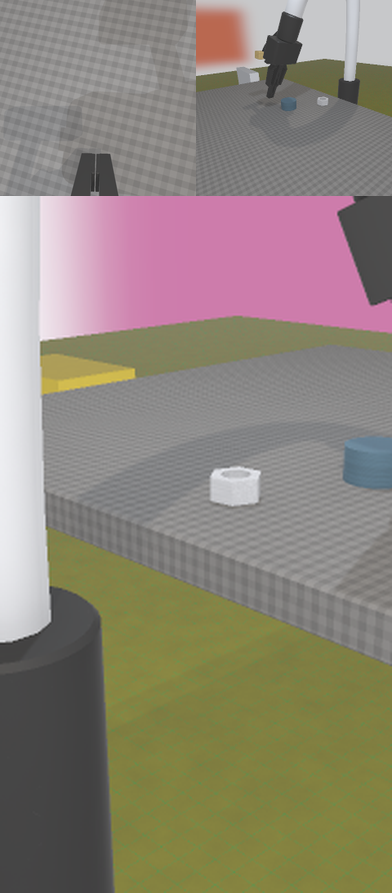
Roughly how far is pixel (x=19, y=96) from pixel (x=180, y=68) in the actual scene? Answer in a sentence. Measured point to point, pixel (x=19, y=96) and pixel (x=180, y=68) are 5.7 inches apart.
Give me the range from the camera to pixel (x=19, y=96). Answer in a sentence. The picture puts pixel (x=19, y=96) at a depth of 5.8 inches.
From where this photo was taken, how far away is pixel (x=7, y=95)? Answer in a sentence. The camera is separated from pixel (x=7, y=95) by 5.9 inches.
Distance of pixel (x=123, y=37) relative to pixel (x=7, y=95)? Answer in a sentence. Between pixel (x=7, y=95) and pixel (x=123, y=37), the distance is 4.7 inches.
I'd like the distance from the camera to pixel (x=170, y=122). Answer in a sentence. From the viewpoint of this photo, pixel (x=170, y=122) is 5.2 inches away.
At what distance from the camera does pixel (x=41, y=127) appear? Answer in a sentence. Looking through the camera, pixel (x=41, y=127) is about 5.6 inches away.
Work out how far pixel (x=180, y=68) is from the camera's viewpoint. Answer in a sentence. The depth at pixel (x=180, y=68) is 5.4 inches.
